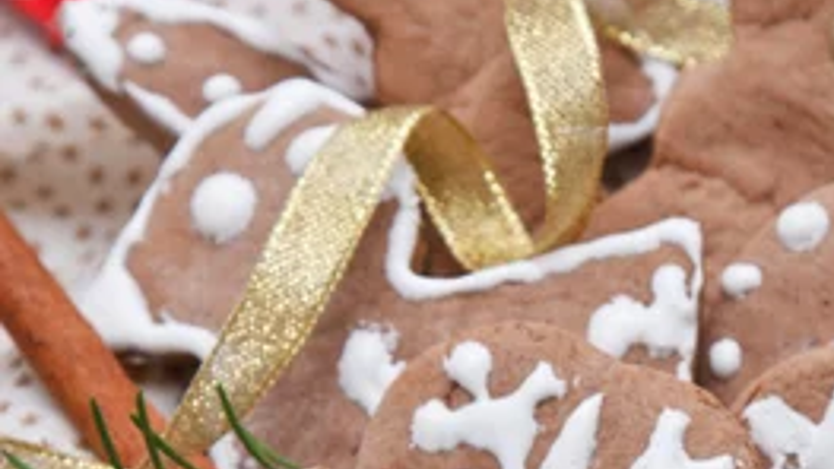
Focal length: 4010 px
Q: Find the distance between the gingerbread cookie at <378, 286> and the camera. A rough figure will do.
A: 0.56 m.
